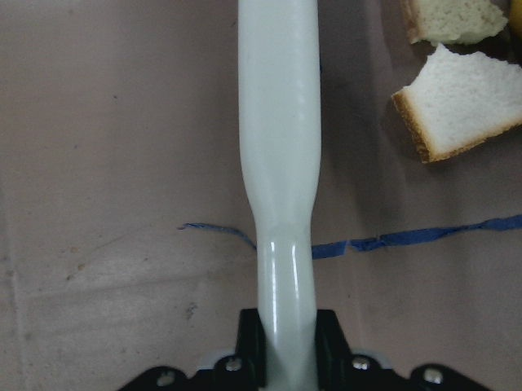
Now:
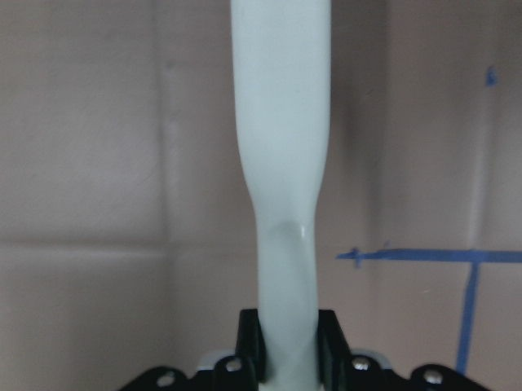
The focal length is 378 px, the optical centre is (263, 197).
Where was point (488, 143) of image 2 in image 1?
out of view
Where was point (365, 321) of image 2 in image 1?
out of view
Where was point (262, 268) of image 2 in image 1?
moved
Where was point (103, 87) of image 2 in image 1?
out of view
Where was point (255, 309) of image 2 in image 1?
on the gripper
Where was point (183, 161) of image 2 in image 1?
out of view
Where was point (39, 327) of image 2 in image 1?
out of view
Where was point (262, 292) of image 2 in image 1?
moved
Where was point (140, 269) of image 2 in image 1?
out of view
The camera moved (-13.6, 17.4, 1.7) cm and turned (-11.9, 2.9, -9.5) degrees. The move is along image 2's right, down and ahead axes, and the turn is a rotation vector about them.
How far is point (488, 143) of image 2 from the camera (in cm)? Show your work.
In image 1: out of view, so can't triangulate
Estimated depth ≈ 29.1 cm
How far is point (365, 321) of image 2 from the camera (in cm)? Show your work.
In image 1: out of view, so can't triangulate
Estimated depth ≈ 31.8 cm
